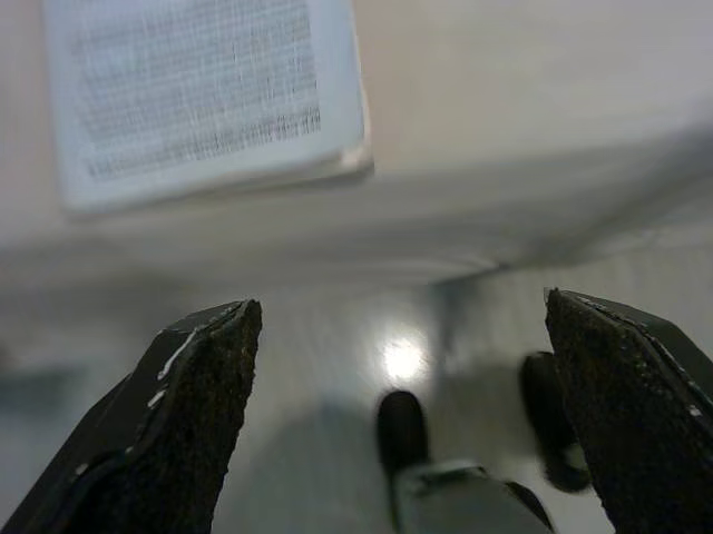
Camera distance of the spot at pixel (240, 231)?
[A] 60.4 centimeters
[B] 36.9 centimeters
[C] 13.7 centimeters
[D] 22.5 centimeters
D
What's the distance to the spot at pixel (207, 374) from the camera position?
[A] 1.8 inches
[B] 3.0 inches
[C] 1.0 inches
B
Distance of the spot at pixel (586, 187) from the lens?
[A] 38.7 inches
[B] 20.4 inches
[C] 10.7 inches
C
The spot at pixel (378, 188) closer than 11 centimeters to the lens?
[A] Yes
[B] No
B
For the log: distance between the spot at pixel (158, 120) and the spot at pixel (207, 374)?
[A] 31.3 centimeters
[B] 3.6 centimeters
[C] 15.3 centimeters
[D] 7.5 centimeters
C
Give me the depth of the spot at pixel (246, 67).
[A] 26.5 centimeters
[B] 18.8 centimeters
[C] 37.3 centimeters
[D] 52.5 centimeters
B
